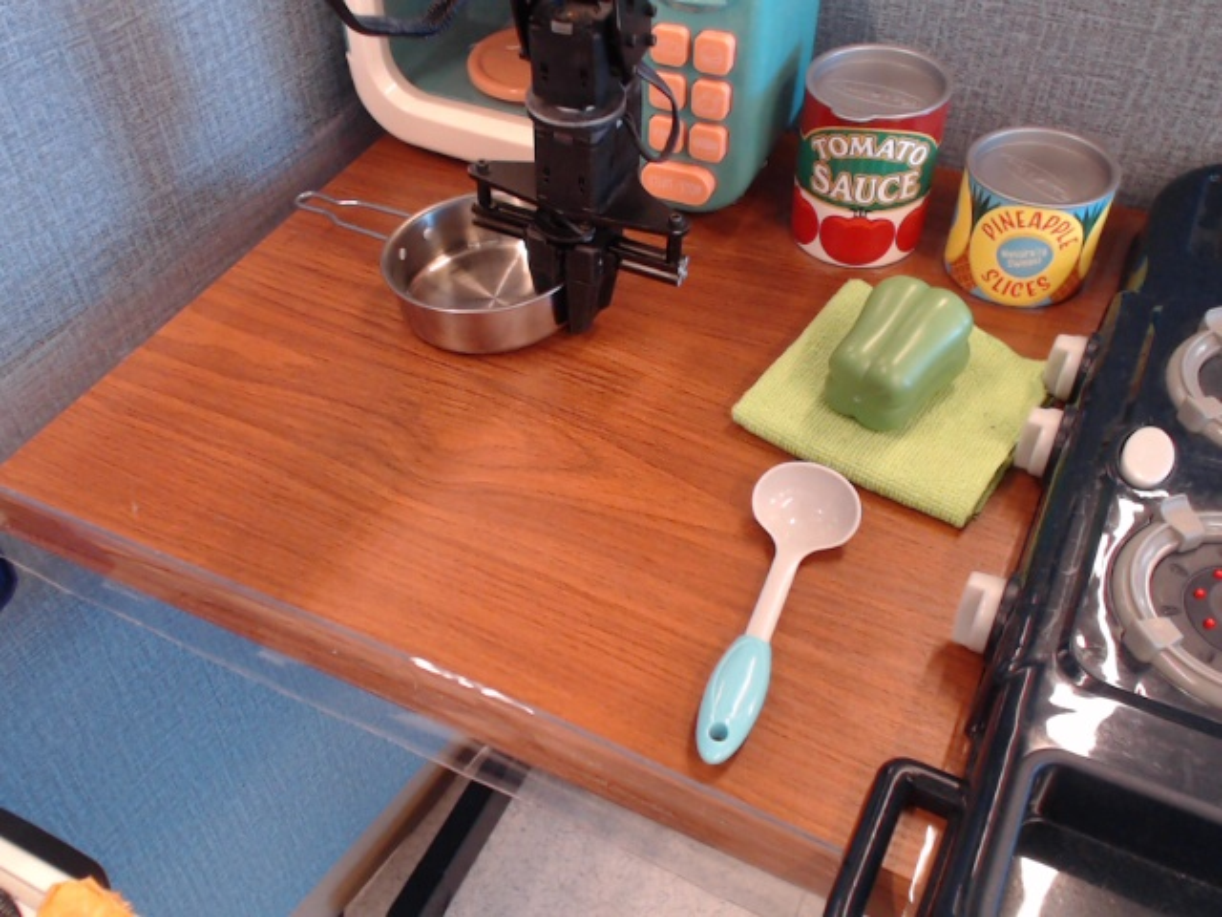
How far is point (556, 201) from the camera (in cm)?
48.7
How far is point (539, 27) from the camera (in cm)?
43.2
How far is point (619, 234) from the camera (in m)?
0.50
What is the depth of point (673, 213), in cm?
48.3
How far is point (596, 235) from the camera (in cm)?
49.5
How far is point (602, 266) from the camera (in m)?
0.50
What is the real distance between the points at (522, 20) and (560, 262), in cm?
11.1
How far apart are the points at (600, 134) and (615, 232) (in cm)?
4.7
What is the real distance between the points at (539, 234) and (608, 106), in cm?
6.8
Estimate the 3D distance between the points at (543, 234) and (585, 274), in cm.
2.5
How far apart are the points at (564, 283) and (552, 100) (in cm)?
9.7
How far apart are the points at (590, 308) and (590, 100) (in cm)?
10.0
